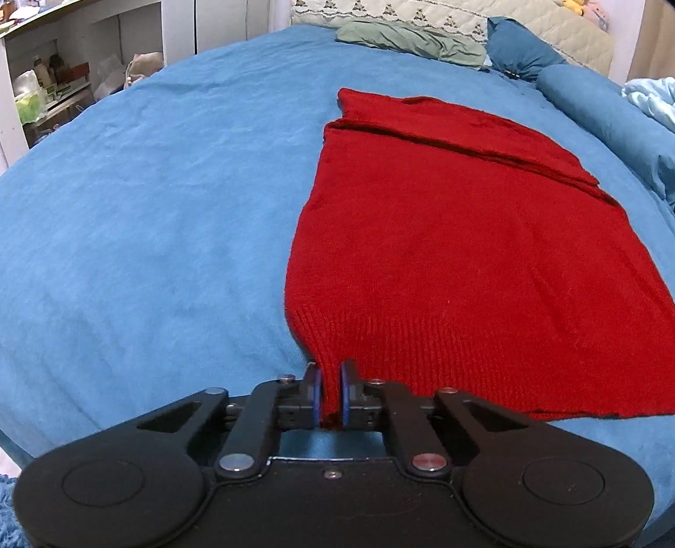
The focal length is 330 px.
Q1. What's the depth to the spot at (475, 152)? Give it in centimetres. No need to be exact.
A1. I'd estimate 36 centimetres.

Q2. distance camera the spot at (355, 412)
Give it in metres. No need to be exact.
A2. 0.10 metres, roughly.

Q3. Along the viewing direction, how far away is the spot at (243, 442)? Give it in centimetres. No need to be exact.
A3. 7 centimetres.

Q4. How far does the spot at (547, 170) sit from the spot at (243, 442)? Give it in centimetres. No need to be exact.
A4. They're about 47 centimetres apart.

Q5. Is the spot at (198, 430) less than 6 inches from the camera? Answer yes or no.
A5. yes

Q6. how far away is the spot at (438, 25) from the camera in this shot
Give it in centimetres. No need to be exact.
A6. Close to 121 centimetres.

